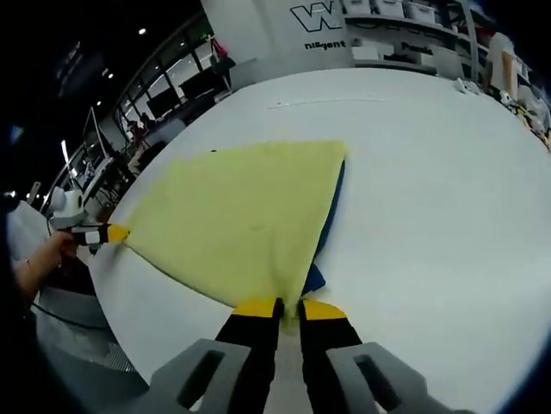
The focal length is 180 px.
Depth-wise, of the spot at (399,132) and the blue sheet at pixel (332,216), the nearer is the blue sheet at pixel (332,216).
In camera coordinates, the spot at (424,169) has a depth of sixteen centimetres.
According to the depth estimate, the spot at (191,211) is twenty-two centimetres from the camera.
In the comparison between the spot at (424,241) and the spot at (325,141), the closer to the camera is the spot at (424,241).
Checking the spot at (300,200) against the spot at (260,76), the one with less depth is the spot at (300,200).
